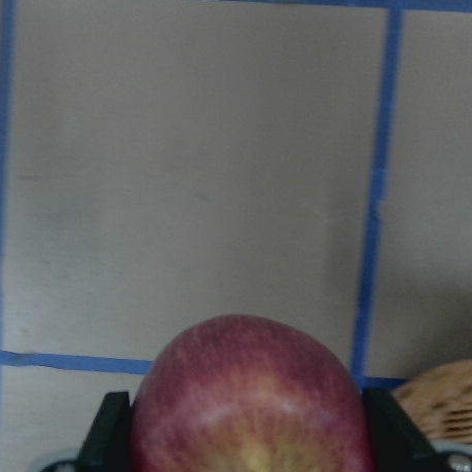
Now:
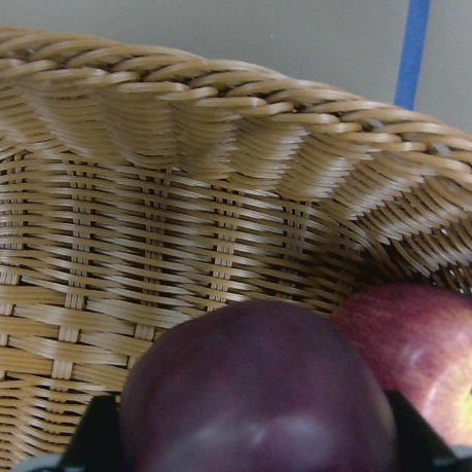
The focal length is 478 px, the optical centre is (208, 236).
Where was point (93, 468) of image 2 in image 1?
on the gripper
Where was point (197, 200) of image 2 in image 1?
out of view
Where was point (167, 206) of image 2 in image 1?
out of view
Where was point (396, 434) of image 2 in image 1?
on the gripper
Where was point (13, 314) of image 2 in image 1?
out of view
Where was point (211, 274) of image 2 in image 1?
out of view
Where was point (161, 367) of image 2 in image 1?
moved
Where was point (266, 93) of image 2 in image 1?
out of view
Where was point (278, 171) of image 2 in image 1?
out of view
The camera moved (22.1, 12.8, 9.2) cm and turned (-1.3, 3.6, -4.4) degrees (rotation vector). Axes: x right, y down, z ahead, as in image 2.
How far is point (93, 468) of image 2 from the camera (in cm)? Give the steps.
Match in image 1: it moves with the camera, so can't triangulate
Depth ≈ 10.7 cm
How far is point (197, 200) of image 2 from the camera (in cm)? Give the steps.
Match in image 1: out of view, so can't triangulate
Depth ≈ 21.6 cm
